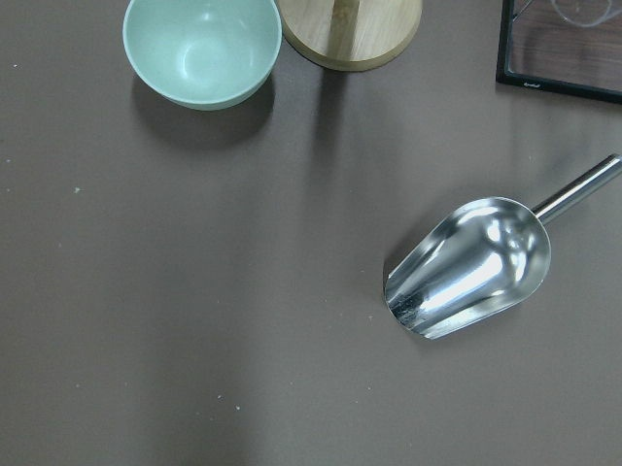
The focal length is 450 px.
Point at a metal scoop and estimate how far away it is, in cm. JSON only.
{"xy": [482, 261], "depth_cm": 40.5}
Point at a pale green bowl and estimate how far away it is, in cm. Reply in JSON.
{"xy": [204, 52], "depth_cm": 42.9}
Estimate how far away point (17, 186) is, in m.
0.412
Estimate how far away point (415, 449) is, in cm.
40.1
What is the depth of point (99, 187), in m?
0.416
